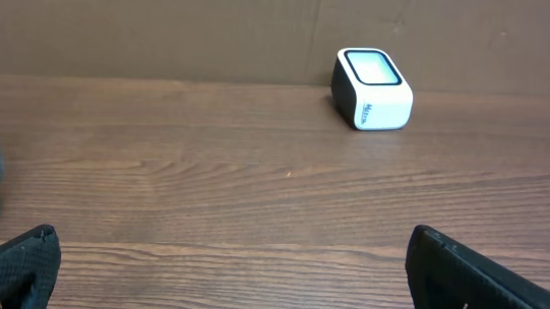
### The white barcode scanner — how wide is it in reality? No need to be exact.
12 cm

